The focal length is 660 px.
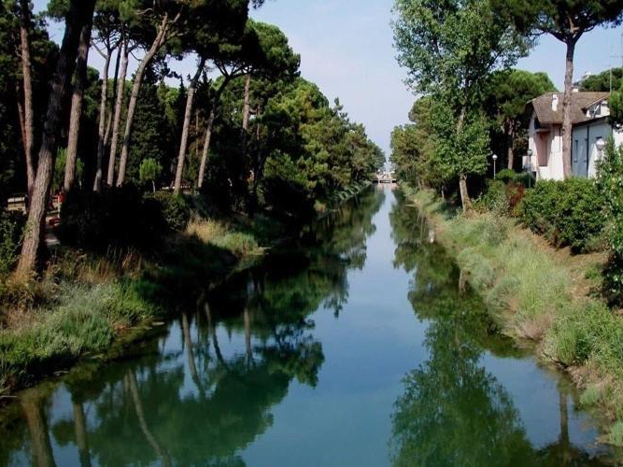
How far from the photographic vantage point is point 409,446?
888cm

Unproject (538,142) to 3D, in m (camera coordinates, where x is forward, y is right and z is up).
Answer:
(38.86, 13.48, 5.41)

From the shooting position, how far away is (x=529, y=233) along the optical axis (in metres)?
21.1

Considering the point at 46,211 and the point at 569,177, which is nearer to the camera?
the point at 46,211

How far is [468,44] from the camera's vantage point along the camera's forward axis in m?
31.3

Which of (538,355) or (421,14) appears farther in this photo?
(421,14)

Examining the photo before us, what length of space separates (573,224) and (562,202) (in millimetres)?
1131

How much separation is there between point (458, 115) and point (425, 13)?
554cm

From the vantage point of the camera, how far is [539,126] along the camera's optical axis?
37709 mm

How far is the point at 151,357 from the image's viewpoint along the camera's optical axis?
12.5 meters

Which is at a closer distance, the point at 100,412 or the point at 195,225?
the point at 100,412

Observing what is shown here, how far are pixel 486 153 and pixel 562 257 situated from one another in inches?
657

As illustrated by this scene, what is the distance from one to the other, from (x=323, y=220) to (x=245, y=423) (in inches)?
1397

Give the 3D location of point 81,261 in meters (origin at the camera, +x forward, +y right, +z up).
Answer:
(15.02, -5.20, -0.62)

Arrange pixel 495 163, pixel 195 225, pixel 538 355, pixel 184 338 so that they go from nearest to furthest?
pixel 538 355 → pixel 184 338 → pixel 195 225 → pixel 495 163

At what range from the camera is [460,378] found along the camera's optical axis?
461 inches

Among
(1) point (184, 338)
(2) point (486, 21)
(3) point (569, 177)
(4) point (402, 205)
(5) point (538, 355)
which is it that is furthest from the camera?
(4) point (402, 205)

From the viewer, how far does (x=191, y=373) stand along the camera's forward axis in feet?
39.7

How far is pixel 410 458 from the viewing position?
8549 millimetres

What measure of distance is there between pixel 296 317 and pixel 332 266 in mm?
8683

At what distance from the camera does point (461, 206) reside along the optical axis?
36.9 m

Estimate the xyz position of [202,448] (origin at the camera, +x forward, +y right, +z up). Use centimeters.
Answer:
(889, -147, -290)

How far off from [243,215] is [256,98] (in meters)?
12.5
